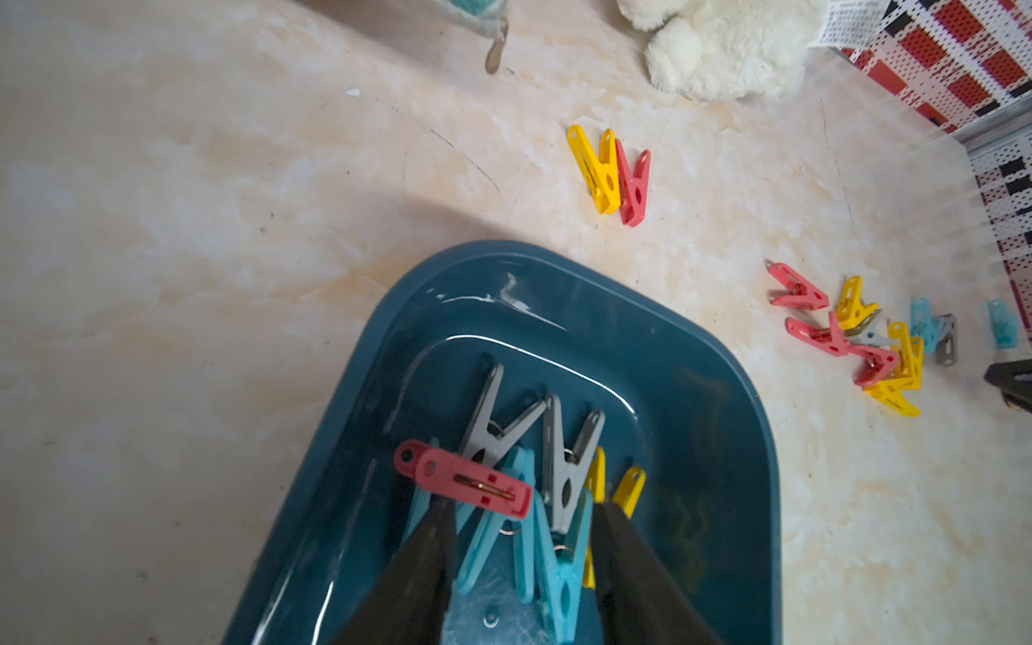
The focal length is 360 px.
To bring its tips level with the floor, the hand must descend 72mm.
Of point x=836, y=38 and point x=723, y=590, point x=836, y=38 is higher.
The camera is 169mm above the floor.
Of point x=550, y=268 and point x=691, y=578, point x=691, y=578 is lower.
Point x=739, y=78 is 34mm above the floor.
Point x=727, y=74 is 32mm above the floor.
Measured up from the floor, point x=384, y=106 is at 0mm.
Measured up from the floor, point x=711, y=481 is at 39mm.
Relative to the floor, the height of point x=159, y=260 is 0mm.
